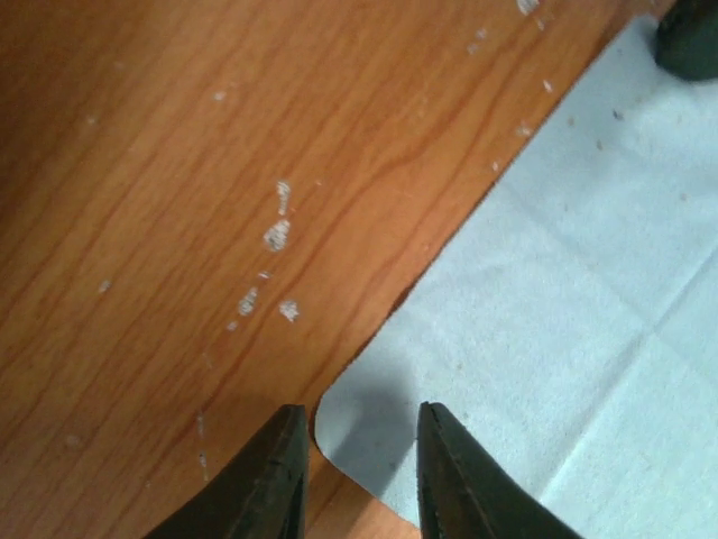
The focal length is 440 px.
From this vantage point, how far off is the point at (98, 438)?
3.6 inches.
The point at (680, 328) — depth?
4.4 inches.
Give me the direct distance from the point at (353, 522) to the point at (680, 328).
3.8 inches.
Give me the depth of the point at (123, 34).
3.6 inches.
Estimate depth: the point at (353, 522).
4.0 inches.
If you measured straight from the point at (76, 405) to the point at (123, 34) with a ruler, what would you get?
3.1 inches.
